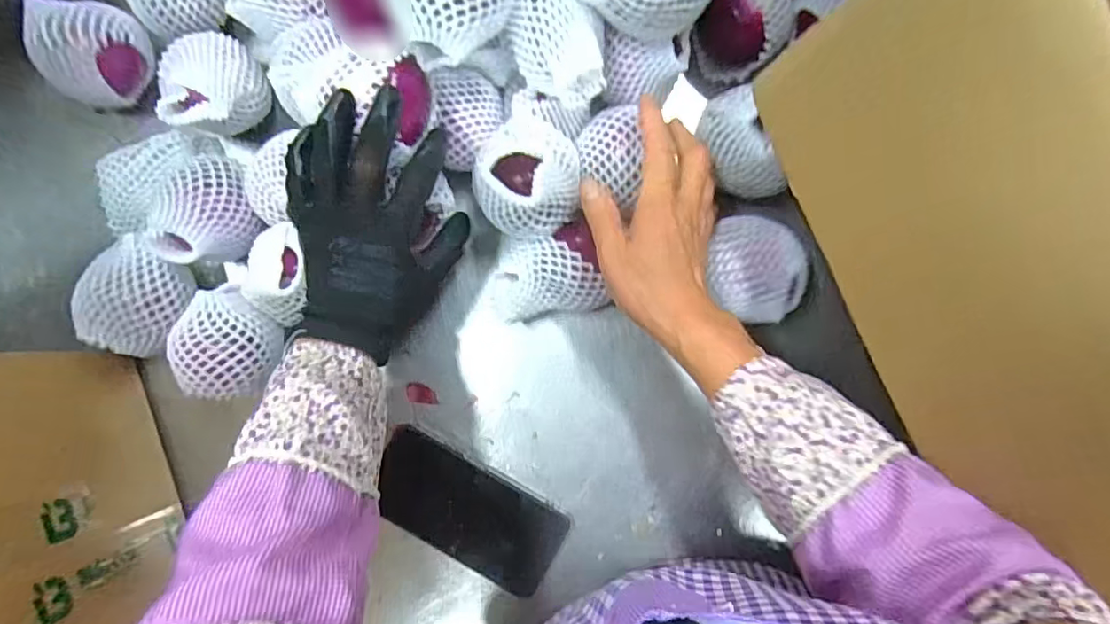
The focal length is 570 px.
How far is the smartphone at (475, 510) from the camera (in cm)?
48.9
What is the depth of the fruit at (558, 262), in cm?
46.6
